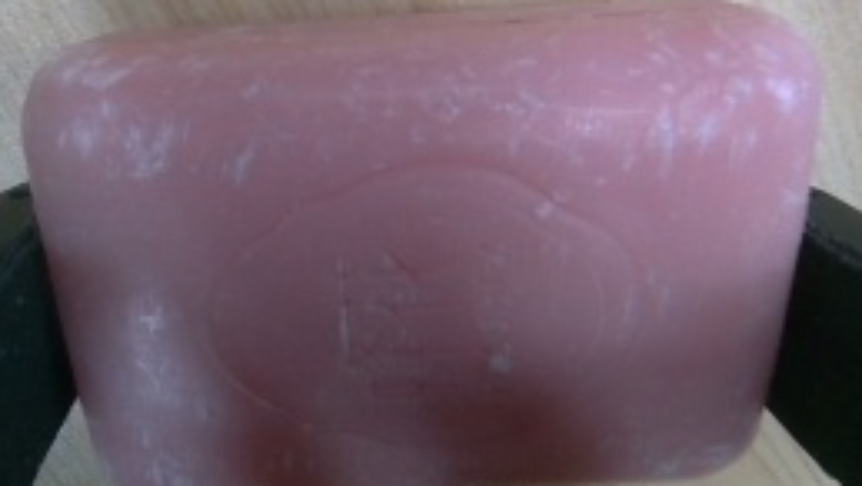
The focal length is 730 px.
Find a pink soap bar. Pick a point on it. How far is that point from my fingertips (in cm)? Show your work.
Where the fingertips would meet: at (422, 224), depth ≈ 11.2 cm
Pink soap bar: at (421, 231), depth ≈ 6.4 cm
Forward = object depth - fingertip depth = 6.4 - 11.2 = -4.8 cm
Right of the fingertips ≈ -0.4 cm
Down from the fingertips ≈ -0.2 cm
Distance = sqrt(forward^2 + right^2 + down^2) = sqrt((-4.8)^2 + (-0.4)^2 + (-0.2)^2) = 4.8 cm
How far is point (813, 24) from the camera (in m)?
0.09
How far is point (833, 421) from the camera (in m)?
0.07
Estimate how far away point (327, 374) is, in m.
0.07
